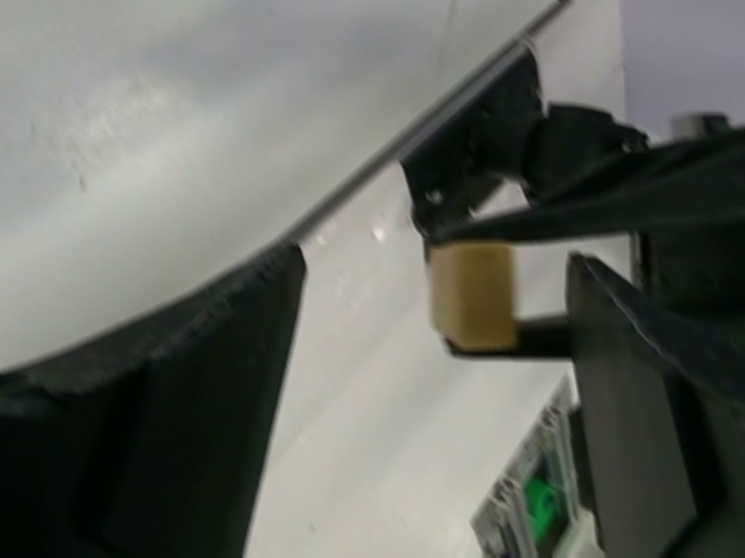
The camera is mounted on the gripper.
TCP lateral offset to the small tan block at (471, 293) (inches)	0.4 right
